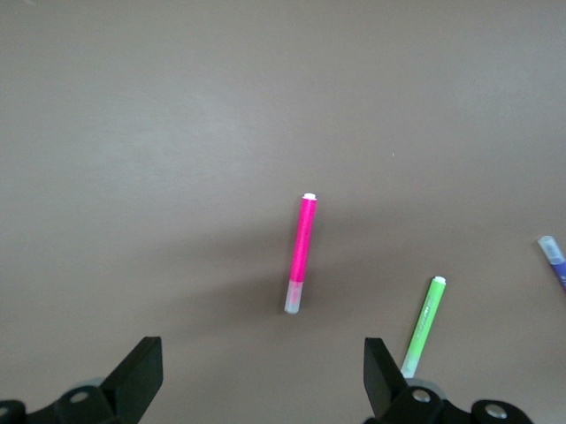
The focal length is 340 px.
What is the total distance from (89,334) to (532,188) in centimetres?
53.9

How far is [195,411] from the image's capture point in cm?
38.2

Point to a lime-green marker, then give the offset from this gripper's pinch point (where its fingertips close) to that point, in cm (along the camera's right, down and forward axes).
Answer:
(424, 325), offset (17.6, 6.8, 24.1)

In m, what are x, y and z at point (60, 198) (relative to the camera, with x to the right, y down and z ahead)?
(-0.224, -0.018, 0.339)

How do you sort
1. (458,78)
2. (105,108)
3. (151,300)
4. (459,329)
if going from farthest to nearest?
(459,329), (458,78), (151,300), (105,108)

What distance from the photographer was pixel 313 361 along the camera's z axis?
1.308 feet

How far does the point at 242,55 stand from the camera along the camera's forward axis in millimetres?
351

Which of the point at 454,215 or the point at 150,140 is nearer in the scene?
the point at 150,140

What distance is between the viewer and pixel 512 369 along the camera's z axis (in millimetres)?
442

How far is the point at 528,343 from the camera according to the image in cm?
44.2

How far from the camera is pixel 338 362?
0.40m

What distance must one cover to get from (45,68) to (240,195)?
8.69 inches

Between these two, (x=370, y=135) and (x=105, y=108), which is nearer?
(x=105, y=108)

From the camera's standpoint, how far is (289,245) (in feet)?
1.25

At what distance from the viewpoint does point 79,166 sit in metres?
0.34

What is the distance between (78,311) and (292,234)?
0.24 meters

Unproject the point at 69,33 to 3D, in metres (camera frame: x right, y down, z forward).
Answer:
(-0.207, -0.175, 0.325)

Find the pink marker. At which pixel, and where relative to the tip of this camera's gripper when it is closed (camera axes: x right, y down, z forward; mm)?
(302,251), offset (28, -24, 204)

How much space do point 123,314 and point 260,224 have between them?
0.17 meters
